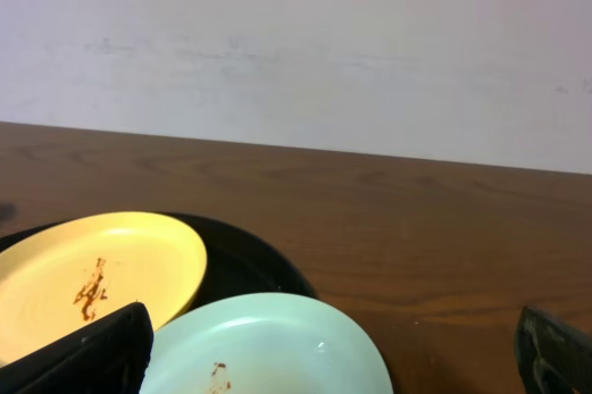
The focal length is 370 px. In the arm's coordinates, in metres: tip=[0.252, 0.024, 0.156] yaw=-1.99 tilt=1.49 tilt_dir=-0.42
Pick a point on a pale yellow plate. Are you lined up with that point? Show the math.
Pale yellow plate: at (36, 283)
Going straight down, the gripper lands: below the image
Offset right in the image ≈ -0.250 m
Offset up in the image ≈ 0.174 m
Image right, in the arm's axes = (cos(yaw), sin(yaw)) = (cos(-1.99), sin(-1.99)) = (-0.407, -0.913)
Image up, in the arm's axes = (-sin(yaw), cos(yaw)) = (0.913, -0.407)
Move = offset right × image right + offset up × image up = -0.250 × (-0.407, -0.913) + 0.174 × (0.913, -0.407) = (0.261, 0.157) m
Target = tip + move = (0.252, 0.024) + (0.261, 0.157) = (0.513, 0.181) m
Distance to move = √(0.261² + 0.157²) = 0.305 m
Lined up (within 0.02 m)? 0.305 ≥ 0.02, so no
